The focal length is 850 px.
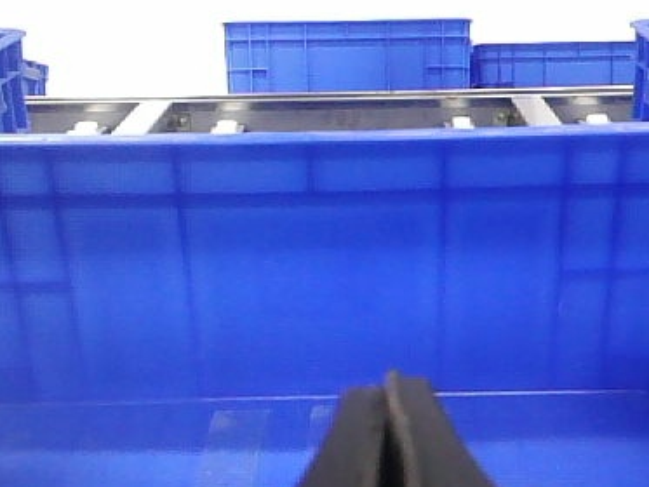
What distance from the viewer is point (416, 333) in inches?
19.04

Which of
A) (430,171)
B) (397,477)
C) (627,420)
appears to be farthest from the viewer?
(627,420)

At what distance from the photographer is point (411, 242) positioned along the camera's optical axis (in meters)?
0.461

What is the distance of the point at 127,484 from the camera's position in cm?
44.9

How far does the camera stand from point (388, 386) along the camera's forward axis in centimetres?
11.3

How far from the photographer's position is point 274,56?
1496mm

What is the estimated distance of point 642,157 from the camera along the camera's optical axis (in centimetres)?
44.1

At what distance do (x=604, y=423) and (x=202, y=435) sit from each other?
22.2cm

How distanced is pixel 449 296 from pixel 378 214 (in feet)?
0.208

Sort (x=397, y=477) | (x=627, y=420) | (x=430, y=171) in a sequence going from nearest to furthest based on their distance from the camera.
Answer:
1. (x=397, y=477)
2. (x=430, y=171)
3. (x=627, y=420)

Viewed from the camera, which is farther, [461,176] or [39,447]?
[39,447]

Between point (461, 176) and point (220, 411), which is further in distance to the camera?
point (220, 411)

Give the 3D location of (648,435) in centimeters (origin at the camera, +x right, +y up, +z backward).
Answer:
(17.5, -10.4, -46.1)

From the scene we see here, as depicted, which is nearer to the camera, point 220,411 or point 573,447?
point 573,447

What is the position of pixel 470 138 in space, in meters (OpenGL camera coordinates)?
(0.076, 0.054, -0.438)

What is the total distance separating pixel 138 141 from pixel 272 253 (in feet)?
0.298

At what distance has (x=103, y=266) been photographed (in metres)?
0.474

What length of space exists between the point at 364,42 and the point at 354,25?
3.5cm

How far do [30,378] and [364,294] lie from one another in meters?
0.197

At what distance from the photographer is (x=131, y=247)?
468 mm

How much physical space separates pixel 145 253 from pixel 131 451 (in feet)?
0.348

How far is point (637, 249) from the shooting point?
0.460 metres

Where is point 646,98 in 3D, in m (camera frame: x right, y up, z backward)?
(0.263, 0.118, -0.685)
